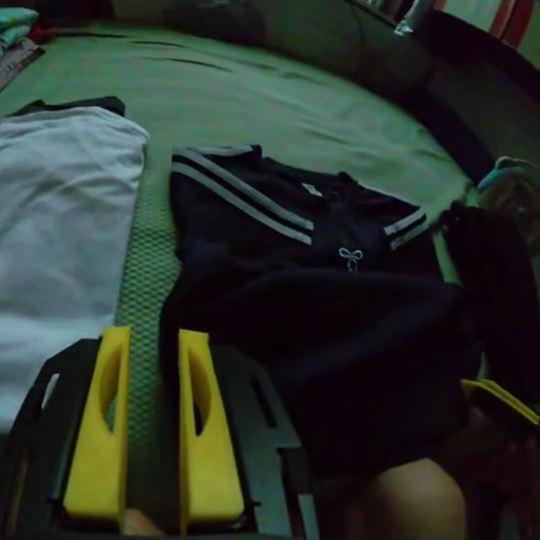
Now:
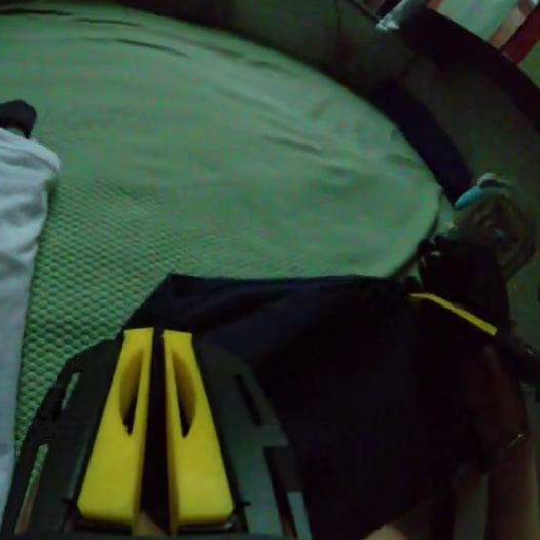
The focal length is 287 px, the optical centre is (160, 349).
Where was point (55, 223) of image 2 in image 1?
[147, 173]
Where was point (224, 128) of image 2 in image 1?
[266, 123]
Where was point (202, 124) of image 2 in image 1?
[248, 120]
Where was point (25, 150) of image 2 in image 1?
[126, 124]
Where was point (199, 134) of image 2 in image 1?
[247, 126]
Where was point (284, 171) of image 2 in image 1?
[317, 154]
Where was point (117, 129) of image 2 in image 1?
[185, 121]
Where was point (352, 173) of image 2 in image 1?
[377, 159]
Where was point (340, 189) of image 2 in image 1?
[367, 170]
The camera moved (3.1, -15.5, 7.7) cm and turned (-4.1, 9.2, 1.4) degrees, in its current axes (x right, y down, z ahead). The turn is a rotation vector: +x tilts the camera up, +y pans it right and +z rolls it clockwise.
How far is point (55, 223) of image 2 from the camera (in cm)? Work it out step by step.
In image 1: (147, 173)
Lens distortion: too large to triangulate
Depth ≈ 28.8 cm
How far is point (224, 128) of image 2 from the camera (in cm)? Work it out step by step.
In image 1: (266, 123)
Lens distortion: too large to triangulate
Depth ≈ 44.0 cm
